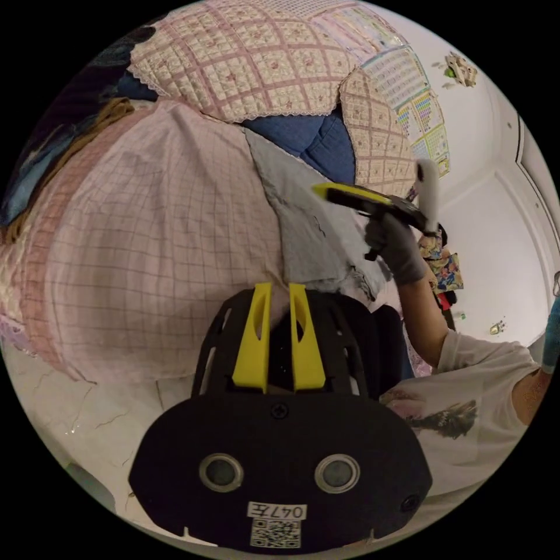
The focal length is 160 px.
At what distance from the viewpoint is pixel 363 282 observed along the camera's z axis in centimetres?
55.7

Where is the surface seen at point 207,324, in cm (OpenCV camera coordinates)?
(-10.4, 5.6, 21.2)

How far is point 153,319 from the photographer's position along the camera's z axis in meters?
0.169

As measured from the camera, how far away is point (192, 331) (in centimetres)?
19.8

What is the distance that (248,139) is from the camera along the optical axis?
48.3 centimetres

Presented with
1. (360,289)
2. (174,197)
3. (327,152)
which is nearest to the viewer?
(174,197)

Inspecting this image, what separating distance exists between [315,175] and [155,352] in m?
0.933

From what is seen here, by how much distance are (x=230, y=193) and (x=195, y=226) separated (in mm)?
130

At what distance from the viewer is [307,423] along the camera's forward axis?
0.043 meters

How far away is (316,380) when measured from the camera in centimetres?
6.2

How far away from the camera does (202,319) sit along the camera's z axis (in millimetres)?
210

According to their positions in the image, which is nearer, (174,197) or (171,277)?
(171,277)

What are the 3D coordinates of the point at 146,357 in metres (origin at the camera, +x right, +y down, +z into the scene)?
(-0.169, 0.092, 0.151)

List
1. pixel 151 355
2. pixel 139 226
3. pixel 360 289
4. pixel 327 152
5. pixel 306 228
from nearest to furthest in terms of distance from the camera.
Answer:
pixel 151 355 → pixel 139 226 → pixel 306 228 → pixel 360 289 → pixel 327 152

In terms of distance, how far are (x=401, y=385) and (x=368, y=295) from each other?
385 mm

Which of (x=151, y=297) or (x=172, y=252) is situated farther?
(x=172, y=252)

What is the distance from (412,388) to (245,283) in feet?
2.152

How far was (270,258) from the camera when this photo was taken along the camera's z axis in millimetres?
320

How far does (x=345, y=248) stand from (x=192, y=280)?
522 mm

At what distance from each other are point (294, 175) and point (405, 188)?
55.93 inches

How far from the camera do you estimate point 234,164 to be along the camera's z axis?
0.371 metres

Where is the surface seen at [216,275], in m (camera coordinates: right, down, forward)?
(-0.100, -0.014, 0.240)

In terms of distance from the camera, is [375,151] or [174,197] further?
[375,151]
